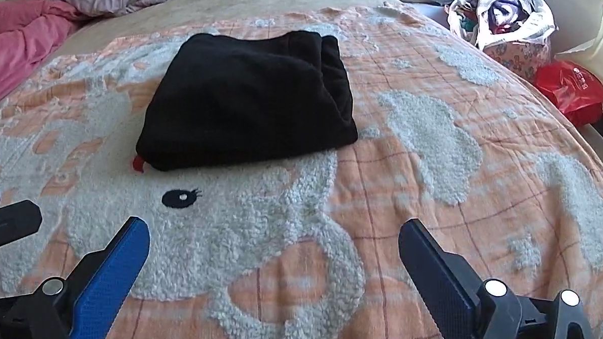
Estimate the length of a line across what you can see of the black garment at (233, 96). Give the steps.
Physical size ≈ 19.3 cm
Opposite edges: (149, 105), (348, 86)
Size in the image = sqrt((348 - 149)^2 + (105 - 86)^2) = 200 px
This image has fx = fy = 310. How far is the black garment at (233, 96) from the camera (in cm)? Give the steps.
Distance from the camera = focal length * physical size / size in the image = 310 * 19.3 / 200 = 29.9 cm
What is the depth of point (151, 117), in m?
0.282
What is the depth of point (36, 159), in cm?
31.5
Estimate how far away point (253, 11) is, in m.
0.759
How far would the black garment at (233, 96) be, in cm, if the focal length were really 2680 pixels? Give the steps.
Distance from the camera = focal length * physical size / size in the image = 2680 * 19.3 / 200 = 258.6 cm
